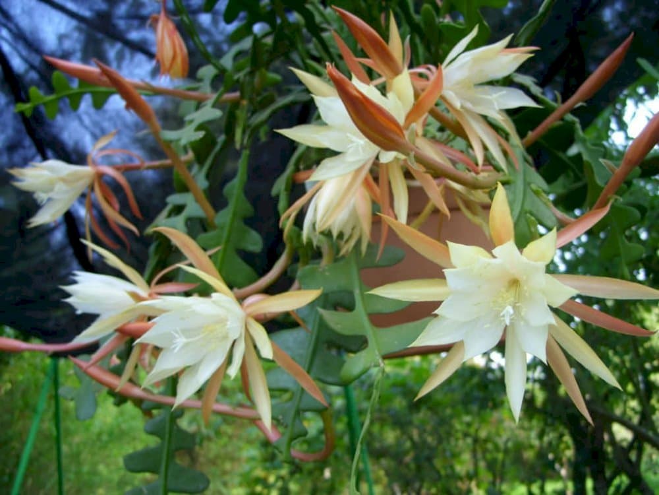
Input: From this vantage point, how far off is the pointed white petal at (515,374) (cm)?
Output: approx. 53.1 cm
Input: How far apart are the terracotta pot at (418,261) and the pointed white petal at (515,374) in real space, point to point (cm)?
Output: approx. 28.5 cm
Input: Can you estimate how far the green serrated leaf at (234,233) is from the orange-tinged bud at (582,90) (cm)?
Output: approx. 29.9 cm
